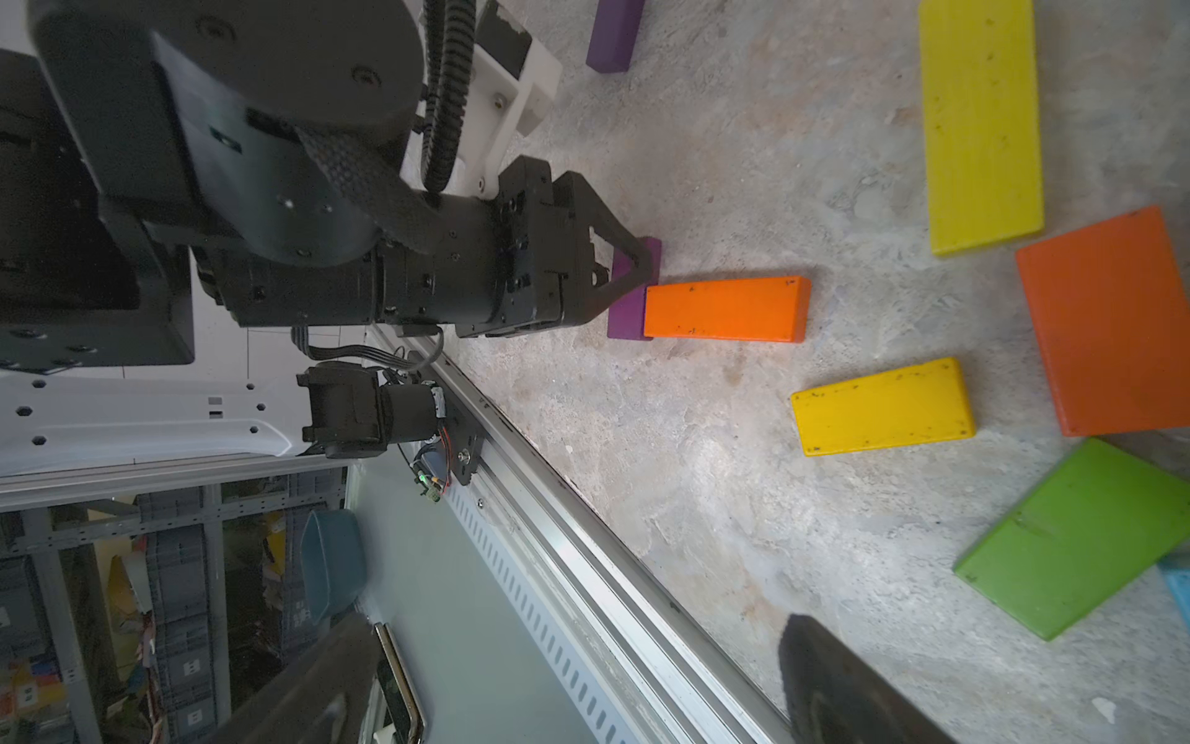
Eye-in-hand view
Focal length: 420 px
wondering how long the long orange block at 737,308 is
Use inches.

3.5 inches

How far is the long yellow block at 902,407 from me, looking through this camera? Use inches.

6.6 inches

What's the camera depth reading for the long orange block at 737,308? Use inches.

8.6 inches

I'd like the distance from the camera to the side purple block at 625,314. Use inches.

10.8 inches

